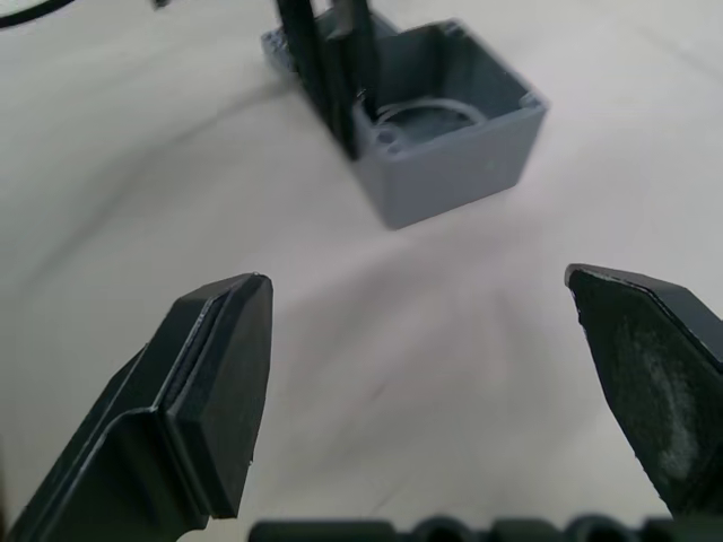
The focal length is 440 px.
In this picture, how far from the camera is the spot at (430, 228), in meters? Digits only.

0.191

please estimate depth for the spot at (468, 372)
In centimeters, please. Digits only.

15.0

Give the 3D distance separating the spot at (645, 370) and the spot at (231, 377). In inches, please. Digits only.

2.7

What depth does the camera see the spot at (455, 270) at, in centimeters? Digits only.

17.7

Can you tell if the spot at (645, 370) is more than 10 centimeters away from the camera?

No.

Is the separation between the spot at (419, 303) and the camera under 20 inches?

Yes.

